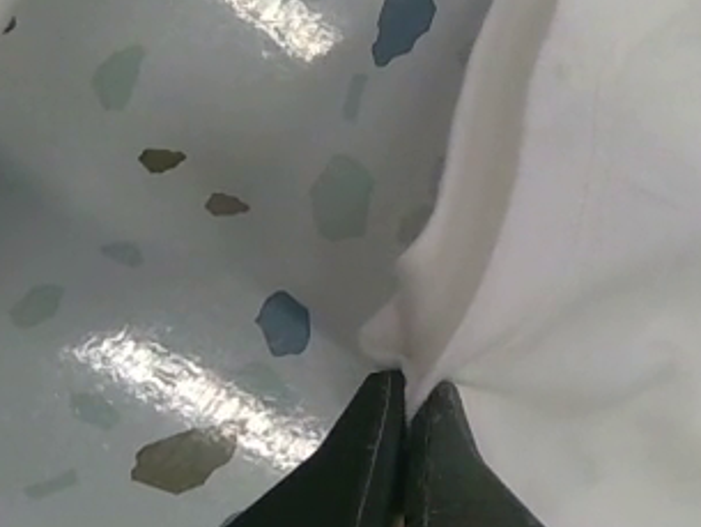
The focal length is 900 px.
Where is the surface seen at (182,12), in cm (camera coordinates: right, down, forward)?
(-3.3, -5.0, 18.2)

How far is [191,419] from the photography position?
0.676ft

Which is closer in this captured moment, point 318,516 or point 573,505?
point 318,516

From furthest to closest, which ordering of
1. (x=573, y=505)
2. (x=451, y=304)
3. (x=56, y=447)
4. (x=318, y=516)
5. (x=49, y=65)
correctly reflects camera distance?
(x=573, y=505), (x=56, y=447), (x=49, y=65), (x=451, y=304), (x=318, y=516)

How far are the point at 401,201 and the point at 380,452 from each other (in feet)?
0.348

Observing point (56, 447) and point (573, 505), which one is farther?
point (573, 505)

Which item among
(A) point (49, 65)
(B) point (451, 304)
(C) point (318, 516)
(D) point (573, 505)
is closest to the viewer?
(C) point (318, 516)

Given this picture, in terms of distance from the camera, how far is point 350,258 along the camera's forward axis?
207 millimetres

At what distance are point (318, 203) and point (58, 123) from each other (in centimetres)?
5.5

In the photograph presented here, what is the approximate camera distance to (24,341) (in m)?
0.191

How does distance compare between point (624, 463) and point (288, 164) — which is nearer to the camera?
point (288, 164)

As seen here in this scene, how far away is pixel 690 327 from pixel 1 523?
0.170 meters

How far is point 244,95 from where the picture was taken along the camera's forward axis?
0.623 feet

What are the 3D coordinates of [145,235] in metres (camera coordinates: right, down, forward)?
(-0.042, -0.006, 0.192)

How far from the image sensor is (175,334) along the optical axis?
20.0 centimetres

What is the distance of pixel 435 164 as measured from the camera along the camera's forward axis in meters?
0.207

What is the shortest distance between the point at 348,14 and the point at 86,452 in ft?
0.358

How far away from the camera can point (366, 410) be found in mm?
124

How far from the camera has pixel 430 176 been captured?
20.8 centimetres

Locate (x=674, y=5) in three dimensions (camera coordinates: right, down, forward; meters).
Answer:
(0.073, -0.058, 0.193)

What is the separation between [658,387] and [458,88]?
0.099 meters

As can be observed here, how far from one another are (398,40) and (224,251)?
0.060 metres

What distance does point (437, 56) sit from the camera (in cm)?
20.0
